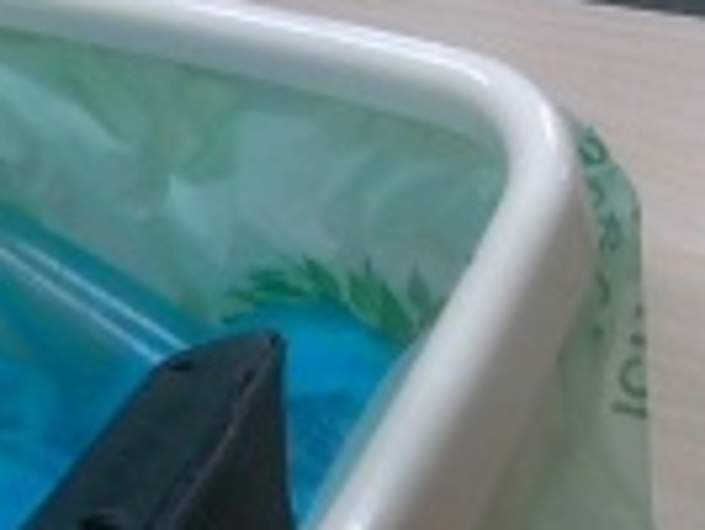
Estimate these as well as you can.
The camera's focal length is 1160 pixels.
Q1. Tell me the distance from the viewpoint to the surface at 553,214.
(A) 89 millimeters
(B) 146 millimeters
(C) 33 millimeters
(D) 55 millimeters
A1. (B)

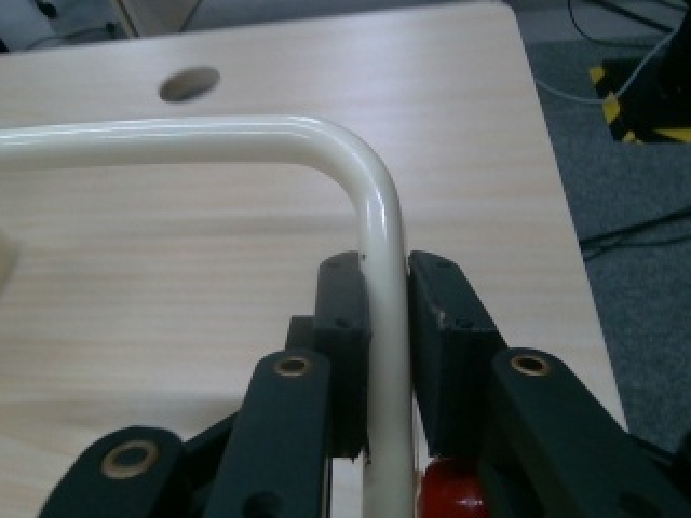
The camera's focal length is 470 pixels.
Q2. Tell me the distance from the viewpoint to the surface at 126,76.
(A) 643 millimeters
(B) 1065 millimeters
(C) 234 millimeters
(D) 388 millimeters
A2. (D)

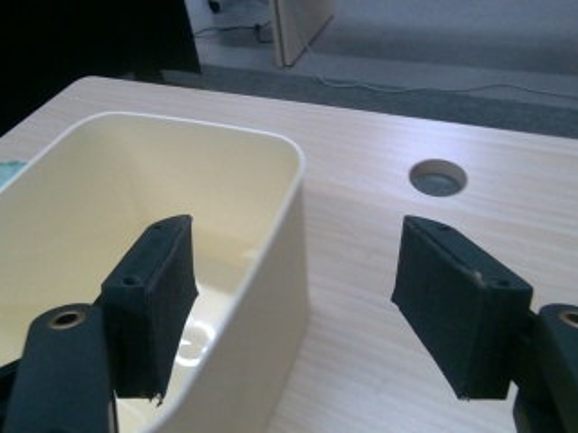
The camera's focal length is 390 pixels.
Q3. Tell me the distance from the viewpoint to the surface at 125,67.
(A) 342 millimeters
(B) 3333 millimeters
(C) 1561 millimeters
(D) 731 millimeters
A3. (C)

